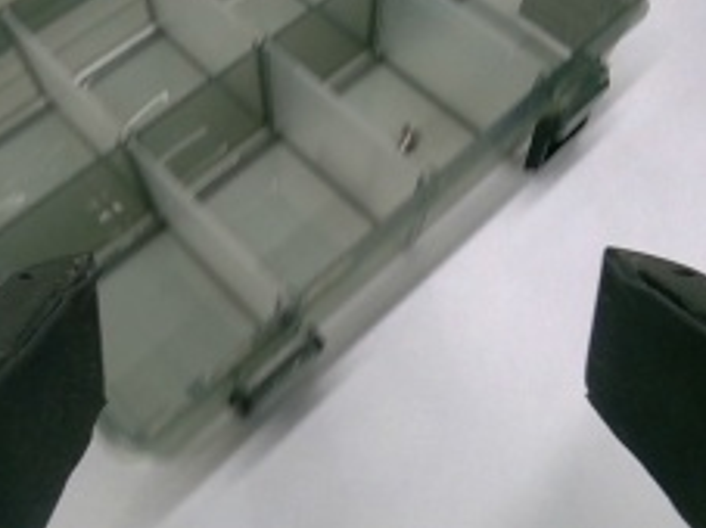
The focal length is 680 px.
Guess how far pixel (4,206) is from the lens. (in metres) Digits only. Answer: 0.204
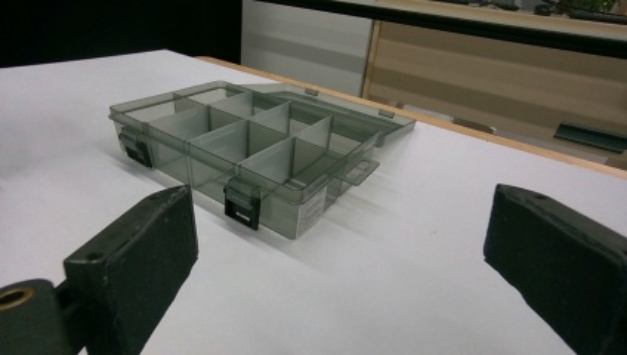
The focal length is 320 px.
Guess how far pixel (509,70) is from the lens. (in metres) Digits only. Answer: 1.185
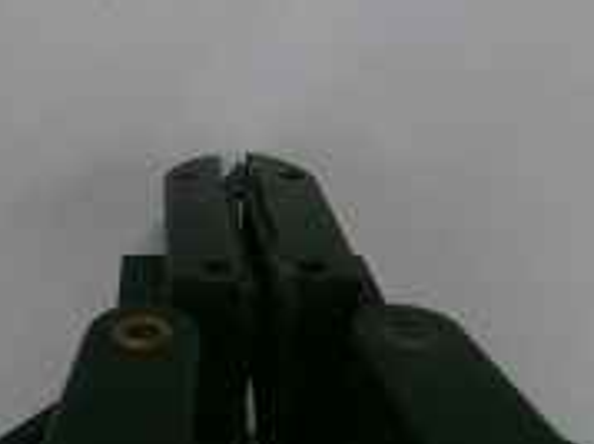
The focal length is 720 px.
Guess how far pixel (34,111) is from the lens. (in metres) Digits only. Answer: 0.106
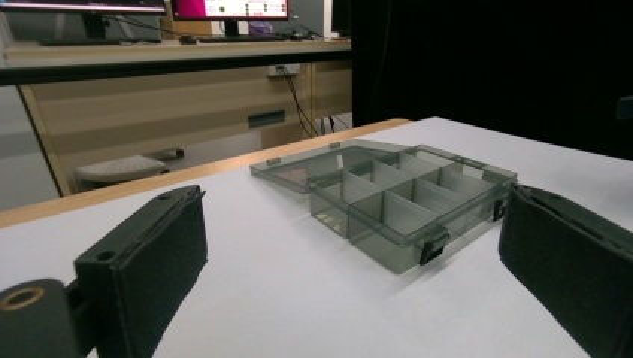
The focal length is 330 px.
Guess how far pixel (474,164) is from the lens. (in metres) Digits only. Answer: 0.388
